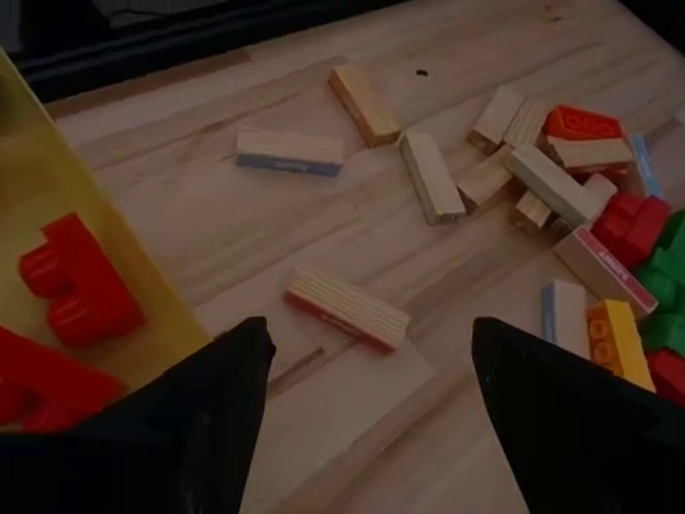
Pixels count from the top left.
- the spot at pixel (86,124) vs the spot at pixel (269,107), which is further away
= spot at pixel (269,107)
- Which would the camera see as farther away: the spot at pixel (300,253) or the spot at pixel (122,357)?
= spot at pixel (300,253)
- How far into the scene is the loose bar at pixel (347,309), counting from the camera in centimeters?
= 27.7
- Tell me the distance from the camera to the spot at pixel (358,466). [centimeters]
= 25.0
